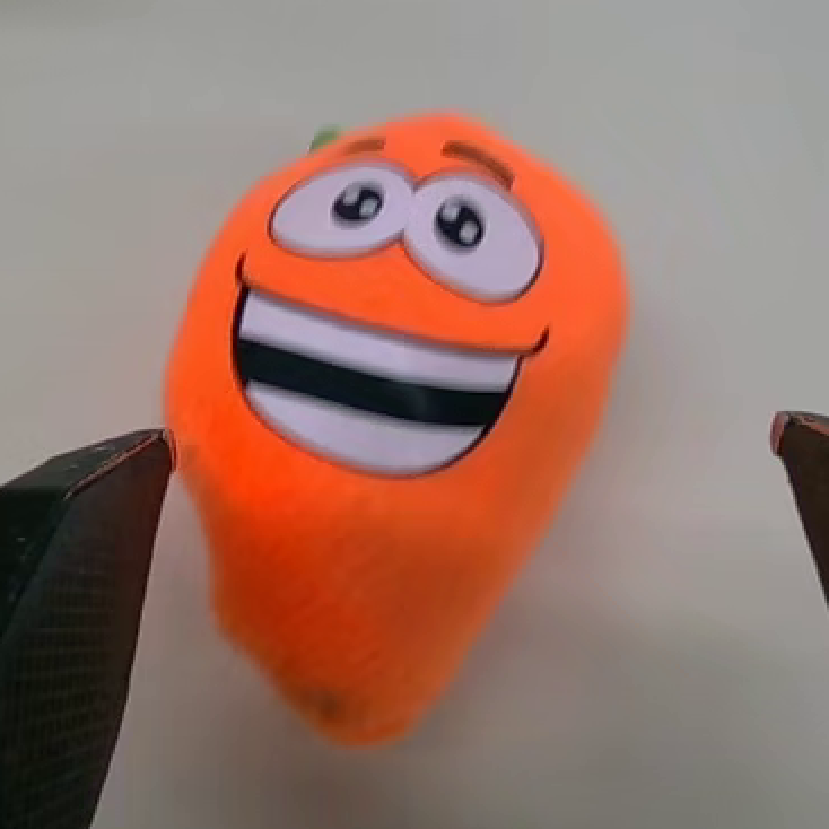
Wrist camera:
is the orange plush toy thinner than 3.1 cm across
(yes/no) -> no
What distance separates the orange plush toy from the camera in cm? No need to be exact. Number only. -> 13
